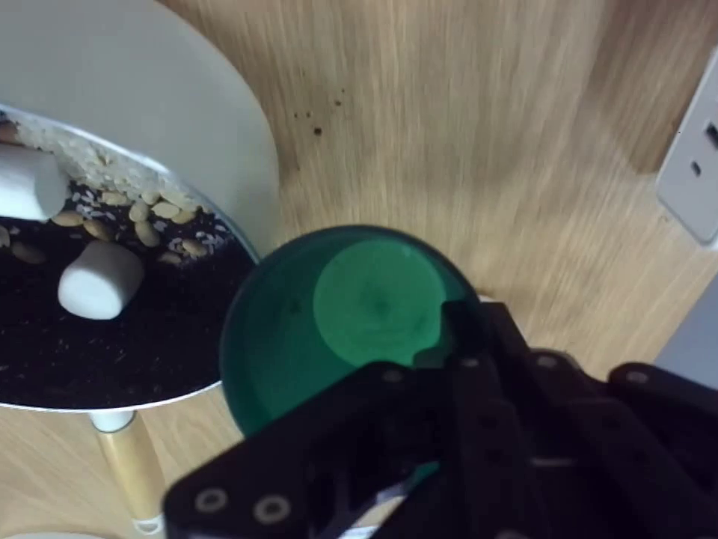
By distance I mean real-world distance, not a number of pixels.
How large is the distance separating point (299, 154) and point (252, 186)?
0.233ft

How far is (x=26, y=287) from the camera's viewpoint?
0.265 meters

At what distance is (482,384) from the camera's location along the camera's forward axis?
4.44 inches

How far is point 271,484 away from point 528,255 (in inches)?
10.63

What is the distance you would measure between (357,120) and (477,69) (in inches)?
2.15

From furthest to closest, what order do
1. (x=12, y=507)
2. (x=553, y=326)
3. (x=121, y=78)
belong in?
(x=12, y=507), (x=553, y=326), (x=121, y=78)

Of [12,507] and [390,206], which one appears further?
[12,507]

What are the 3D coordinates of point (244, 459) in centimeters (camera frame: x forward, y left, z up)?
(9.4, 1.9, -3.2)

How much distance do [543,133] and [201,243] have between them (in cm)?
17.7

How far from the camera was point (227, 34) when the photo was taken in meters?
0.205

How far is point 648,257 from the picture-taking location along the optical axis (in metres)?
0.339

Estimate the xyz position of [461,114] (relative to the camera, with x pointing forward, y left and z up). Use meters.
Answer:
(0.241, -0.046, 0.068)

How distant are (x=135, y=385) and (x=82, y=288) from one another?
5.1 cm

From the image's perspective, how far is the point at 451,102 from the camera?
0.236 metres

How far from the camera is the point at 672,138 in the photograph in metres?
0.259

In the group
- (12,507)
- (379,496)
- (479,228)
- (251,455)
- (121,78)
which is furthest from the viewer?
(12,507)

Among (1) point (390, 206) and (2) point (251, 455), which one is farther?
(1) point (390, 206)

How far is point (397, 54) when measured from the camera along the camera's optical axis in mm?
216

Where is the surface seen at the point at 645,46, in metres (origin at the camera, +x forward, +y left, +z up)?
(0.220, -0.117, 0.091)

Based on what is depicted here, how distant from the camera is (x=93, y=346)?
26.7cm

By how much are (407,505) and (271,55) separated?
179 millimetres

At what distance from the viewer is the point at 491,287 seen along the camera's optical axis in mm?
349

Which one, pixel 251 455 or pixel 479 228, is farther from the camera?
pixel 479 228
